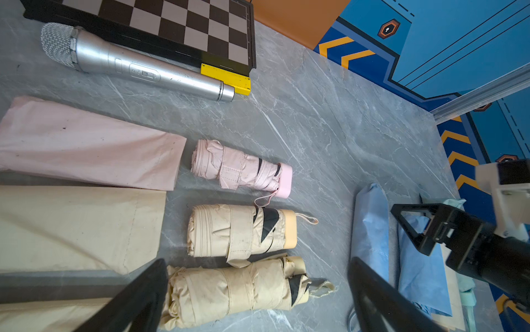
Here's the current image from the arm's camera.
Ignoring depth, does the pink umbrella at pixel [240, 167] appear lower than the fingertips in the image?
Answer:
No.
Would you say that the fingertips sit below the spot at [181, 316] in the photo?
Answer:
No.
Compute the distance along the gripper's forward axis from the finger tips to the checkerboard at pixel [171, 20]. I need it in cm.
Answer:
29.4
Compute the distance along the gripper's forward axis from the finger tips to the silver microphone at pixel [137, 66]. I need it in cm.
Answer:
21.8
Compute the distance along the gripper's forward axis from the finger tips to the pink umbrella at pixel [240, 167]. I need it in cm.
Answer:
17.0
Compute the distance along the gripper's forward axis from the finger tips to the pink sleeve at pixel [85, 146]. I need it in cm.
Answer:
13.9
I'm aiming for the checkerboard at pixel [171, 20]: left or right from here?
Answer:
left
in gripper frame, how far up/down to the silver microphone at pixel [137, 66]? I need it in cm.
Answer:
up: 8.4
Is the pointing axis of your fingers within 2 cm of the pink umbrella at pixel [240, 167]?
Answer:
No.
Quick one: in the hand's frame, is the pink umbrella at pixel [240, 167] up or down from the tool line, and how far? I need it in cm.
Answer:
down: 3.6
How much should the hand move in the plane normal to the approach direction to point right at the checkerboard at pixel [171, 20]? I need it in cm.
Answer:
left: 13.7 / up: 14.4
